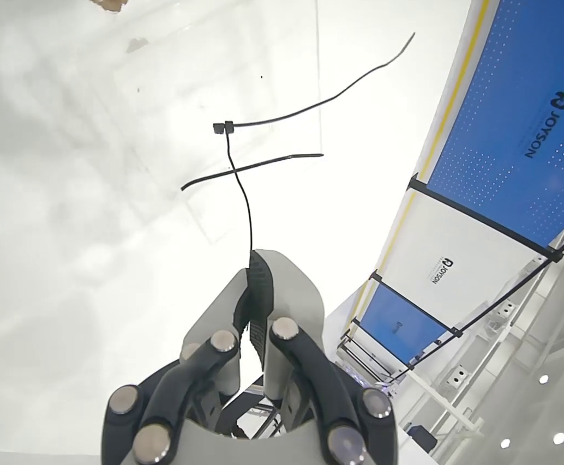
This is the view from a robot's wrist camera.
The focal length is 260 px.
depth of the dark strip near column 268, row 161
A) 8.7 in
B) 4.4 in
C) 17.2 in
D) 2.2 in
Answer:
A
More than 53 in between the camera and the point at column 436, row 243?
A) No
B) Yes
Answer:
B
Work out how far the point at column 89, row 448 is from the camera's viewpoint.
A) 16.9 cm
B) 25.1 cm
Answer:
B
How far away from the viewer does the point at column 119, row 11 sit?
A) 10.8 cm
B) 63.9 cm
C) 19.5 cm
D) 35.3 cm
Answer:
A
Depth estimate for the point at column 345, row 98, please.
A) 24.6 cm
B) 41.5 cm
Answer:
A
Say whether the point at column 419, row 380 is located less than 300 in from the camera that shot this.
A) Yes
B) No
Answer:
A
